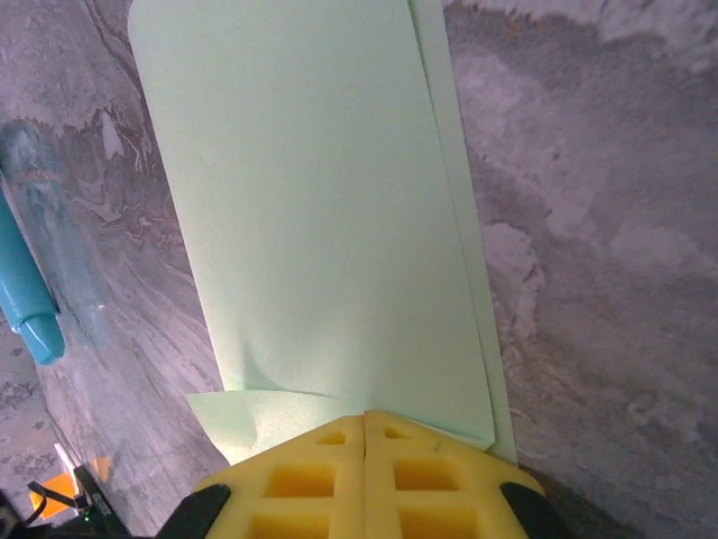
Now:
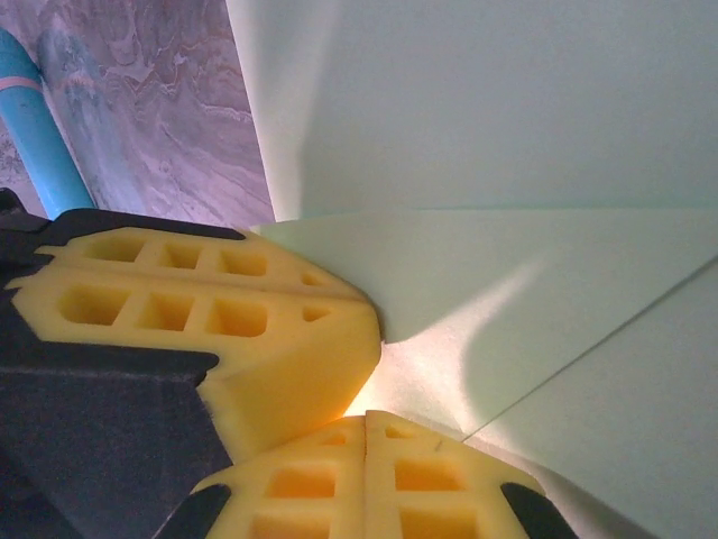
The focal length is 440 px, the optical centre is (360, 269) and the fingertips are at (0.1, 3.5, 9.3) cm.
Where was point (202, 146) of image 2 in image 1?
[164, 292]
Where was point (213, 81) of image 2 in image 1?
[174, 250]
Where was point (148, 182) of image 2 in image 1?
[111, 299]
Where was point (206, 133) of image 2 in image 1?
[168, 285]
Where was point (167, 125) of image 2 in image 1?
[131, 263]
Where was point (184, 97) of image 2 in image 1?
[148, 250]
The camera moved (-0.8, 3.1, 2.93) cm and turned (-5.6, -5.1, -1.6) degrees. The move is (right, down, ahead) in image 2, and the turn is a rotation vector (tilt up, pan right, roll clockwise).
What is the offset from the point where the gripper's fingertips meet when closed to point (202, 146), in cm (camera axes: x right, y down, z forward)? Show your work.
Match in image 1: (164, 292)
Lens distortion: small
Corrected for the turn = (164, 292) rotated by (5.6, 5.1, 1.6) degrees = (209, 244)
Shift in y = 244 - 146 = 98 px
Pixels from centre = 244 - 269 = -25 px
Depth = (focal length * move down - pixels from centre * move ahead) / shift = (440 * 3.1 - (-25) * 2.93) / 98 = (1364 - (-73.25)) / 98 = 1437.25 / 98 = 14.7 cm
Right of the camera = (x - centre x) * depth / focal length = (202 - 360) * 14.7 / 440 = -5.3 cm
Down from the camera = (y - centre y) * depth / focal length = (146 - 269) * 14.7 / 440 = -4.1 cm
Offset = (right, down, depth) - fingertips = (-5.3, -4.1, 14.7) - (0.1, 3.5, 9.3) = (-5.4, -7.6, 5.4) cm
Between the fingers? no
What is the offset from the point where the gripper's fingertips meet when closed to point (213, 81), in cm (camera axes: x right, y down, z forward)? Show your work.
Match in image 1: (174, 250)
Lens distortion: small
Corrected for the turn = (174, 250) rotated by (5.6, 5.1, 1.6) degrees = (218, 203)
Shift in y = 203 - 81 = 122 px
Pixels from centre = 203 - 269 = -66 px
Depth = (focal length * move down - pixels from centre * move ahead) / shift = (440 * 3.1 - (-66) * 2.93) / 122 = (1364 - (-193.38)) / 122 = 1557.38 / 122 = 12.8 cm
Right of the camera = (x - centre x) * depth / focal length = (213 - 360) * 12.8 / 440 = -4.3 cm
Down from the camera = (y - centre y) * depth / focal length = (81 - 269) * 12.8 / 440 = -5.5 cm
Offset = (right, down, depth) - fingertips = (-4.3, -5.5, 12.8) - (0.1, 3.5, 9.3) = (-4.4, -9.0, 3.5) cm
Between the fingers? no
